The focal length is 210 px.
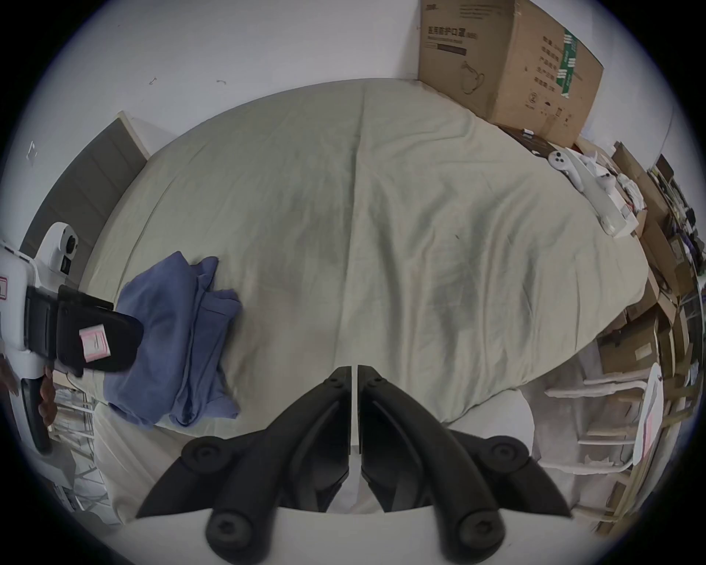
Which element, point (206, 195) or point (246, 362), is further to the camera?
point (206, 195)

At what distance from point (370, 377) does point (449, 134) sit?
484 mm

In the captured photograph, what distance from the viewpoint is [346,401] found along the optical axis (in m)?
0.080

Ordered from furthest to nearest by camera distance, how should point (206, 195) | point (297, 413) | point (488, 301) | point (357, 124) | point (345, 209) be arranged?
point (357, 124)
point (206, 195)
point (345, 209)
point (488, 301)
point (297, 413)

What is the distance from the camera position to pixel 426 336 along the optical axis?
18.0cm

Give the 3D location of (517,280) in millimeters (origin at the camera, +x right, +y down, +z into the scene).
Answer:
(193, -3, 196)

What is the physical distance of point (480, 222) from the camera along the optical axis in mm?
234

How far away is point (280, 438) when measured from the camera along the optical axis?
47 mm

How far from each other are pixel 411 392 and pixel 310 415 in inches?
5.12

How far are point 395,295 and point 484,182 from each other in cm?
25.6

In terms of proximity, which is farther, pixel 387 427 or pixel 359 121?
pixel 359 121

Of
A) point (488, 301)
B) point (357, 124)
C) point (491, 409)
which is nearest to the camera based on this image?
point (491, 409)

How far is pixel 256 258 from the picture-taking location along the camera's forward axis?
231mm

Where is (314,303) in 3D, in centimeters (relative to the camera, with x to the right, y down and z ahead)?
(-3.8, 2.0, 20.2)

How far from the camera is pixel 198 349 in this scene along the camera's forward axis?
0.161 metres

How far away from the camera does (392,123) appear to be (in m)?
0.368

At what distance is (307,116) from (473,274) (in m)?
0.536

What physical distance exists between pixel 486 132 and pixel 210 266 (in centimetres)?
64.6

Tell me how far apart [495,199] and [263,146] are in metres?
0.456

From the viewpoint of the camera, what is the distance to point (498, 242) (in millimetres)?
219

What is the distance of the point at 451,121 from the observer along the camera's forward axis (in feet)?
1.261

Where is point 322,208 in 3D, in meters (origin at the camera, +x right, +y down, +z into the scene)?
(-0.039, -0.096, 0.257)

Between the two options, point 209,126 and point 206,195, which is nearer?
point 206,195
